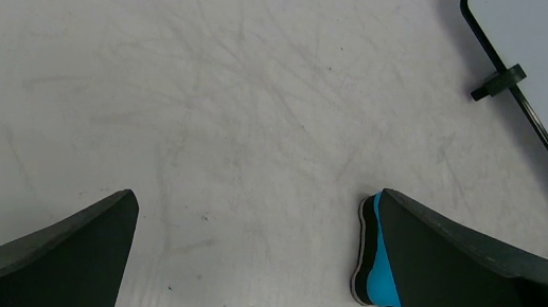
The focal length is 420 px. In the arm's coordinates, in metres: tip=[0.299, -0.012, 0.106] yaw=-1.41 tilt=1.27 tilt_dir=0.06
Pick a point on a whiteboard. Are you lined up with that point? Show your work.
Whiteboard: at (535, 10)
Spot straight below the gripper: (204, 241)
Offset right in the image: about 0.255 m
Offset up in the image: about 0.192 m
Image right, in the arm's axes = (cos(yaw), sin(yaw)) = (cos(-1.41), sin(-1.41)) = (0.160, -0.987)
Image up, in the arm's axes = (-sin(yaw), cos(yaw)) = (0.987, 0.160)
Move = offset right * image right + offset up * image up = 0.255 * (0.160, -0.987) + 0.192 * (0.987, 0.160) = (0.230, -0.221) m
New position = tip + move = (0.299, -0.012) + (0.230, -0.221) = (0.529, -0.233) m
Length of the move = sqrt(0.230^2 + (-0.221)^2) = 0.319 m
Lined up (within 0.02 m)? 0.319 >= 0.02, so no
